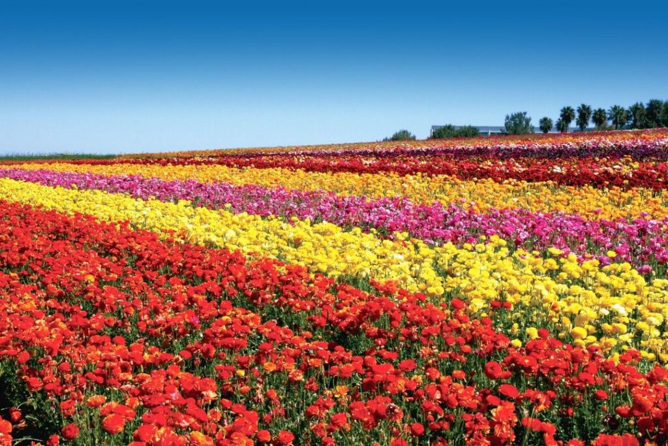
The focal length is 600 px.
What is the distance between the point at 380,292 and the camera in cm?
557

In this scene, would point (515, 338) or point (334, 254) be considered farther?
point (334, 254)

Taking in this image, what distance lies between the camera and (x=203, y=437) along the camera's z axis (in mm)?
2865

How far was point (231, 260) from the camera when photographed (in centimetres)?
620

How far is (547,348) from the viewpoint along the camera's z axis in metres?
3.73

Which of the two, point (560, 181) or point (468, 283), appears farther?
point (560, 181)

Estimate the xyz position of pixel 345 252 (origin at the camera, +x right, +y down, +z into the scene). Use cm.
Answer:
(12, 32, 654)

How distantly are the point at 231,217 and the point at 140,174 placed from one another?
10.2 metres

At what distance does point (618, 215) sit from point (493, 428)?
22.6 feet

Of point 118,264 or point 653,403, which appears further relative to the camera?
point 118,264

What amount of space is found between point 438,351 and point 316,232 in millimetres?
4533

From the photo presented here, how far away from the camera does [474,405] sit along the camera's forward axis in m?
3.10

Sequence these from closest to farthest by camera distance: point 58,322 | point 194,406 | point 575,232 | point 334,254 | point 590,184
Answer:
point 194,406 < point 58,322 < point 334,254 < point 575,232 < point 590,184

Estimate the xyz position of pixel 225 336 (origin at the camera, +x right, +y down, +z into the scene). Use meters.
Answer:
(-0.73, 0.76, 4.02)

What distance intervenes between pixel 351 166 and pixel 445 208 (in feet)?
26.5

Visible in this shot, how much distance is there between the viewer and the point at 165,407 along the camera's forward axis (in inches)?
123

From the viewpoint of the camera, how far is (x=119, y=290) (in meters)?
5.93

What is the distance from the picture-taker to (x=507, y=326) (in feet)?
16.2

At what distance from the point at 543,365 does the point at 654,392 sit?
0.59m

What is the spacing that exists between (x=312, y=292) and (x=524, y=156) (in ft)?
62.5

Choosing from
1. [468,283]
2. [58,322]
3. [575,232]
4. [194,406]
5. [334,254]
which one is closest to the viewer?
[194,406]

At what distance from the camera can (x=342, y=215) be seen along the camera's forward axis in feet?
32.8

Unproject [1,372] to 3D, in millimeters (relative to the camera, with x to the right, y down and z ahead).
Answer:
(-2491, 1120, 4480)
